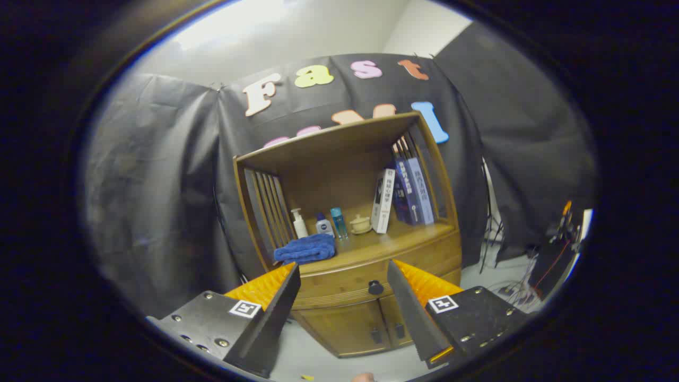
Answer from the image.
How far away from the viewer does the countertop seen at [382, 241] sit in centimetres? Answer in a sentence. It's 50.2 cm away.
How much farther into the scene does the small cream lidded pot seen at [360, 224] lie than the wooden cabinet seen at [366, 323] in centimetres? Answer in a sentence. I'd say 25.2 cm.
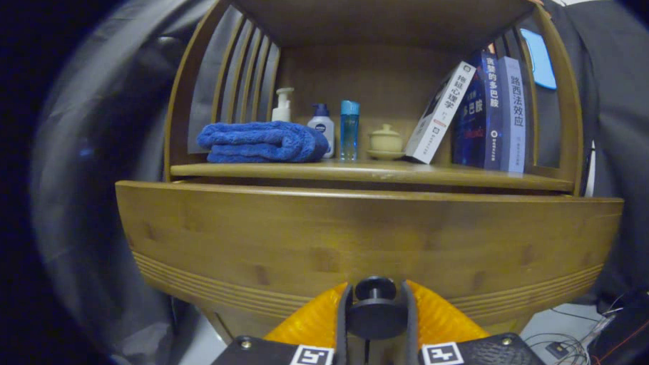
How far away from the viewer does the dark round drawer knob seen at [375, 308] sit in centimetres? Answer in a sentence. It's 11.2 cm away.
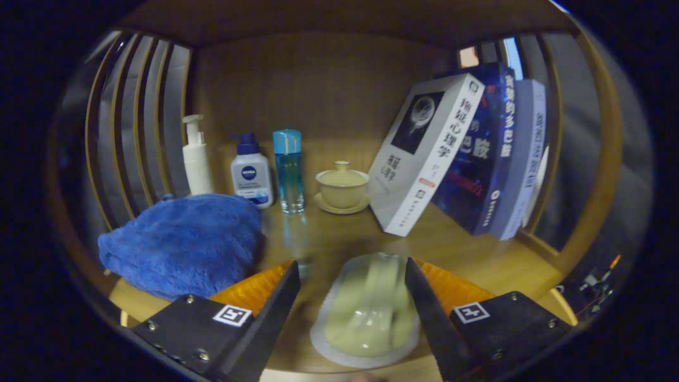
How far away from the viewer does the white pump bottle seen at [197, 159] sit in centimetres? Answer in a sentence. It's 26.9 cm away.
